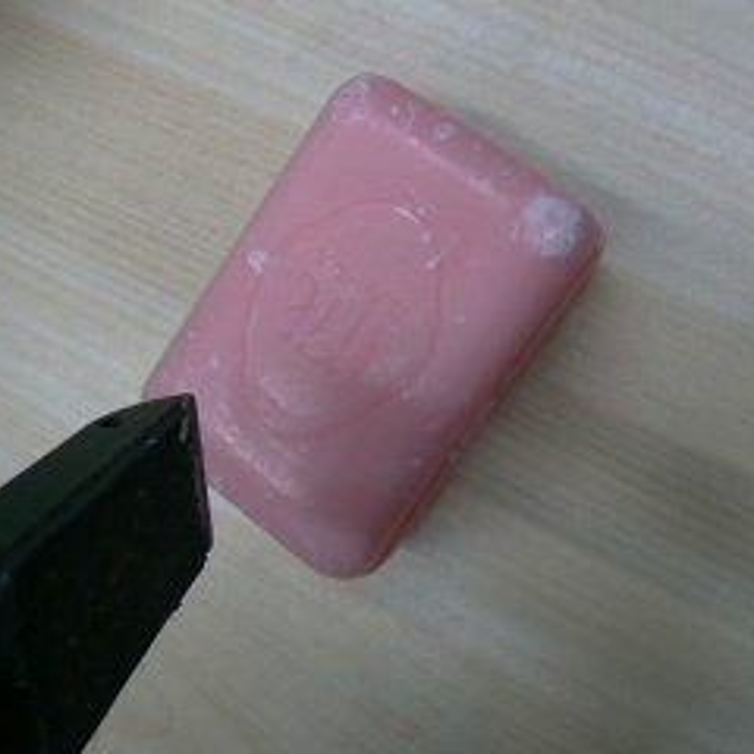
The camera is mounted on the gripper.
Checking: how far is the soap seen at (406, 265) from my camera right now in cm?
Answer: Approximately 11.1cm.
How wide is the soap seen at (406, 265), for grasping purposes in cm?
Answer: Somewhere near 5.2cm.
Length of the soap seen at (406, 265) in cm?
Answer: Approximately 7.5cm.
